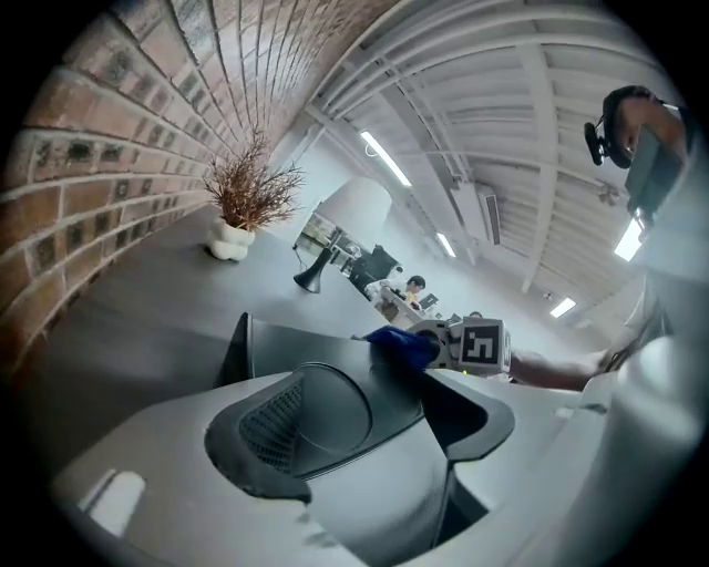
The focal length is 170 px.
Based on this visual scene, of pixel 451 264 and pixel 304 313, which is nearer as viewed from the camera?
pixel 304 313

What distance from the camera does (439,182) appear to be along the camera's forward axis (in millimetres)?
2260

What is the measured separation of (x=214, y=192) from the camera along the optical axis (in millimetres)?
247

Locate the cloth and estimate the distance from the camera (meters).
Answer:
[400,343], 0.272 meters

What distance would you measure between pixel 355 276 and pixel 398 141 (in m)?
2.272

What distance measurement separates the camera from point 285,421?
80 millimetres

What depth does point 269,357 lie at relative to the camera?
12.0 cm

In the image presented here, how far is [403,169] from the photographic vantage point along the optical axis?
8.782ft

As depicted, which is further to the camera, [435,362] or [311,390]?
[435,362]

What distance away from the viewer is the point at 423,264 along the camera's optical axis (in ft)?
14.906

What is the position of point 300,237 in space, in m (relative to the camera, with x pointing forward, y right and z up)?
(3.635, -1.326, 1.095)

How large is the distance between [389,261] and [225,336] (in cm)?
278.0

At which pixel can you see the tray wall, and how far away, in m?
(249,343), 0.116 m

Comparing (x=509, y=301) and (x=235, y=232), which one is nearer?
(x=235, y=232)

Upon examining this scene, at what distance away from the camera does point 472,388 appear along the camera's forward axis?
0.071 m

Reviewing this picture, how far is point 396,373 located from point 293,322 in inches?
8.19

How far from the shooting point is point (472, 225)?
2.671m

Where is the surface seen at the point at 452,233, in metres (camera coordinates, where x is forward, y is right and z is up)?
(3.570, 2.229, 1.241)

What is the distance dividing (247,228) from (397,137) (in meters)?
2.883
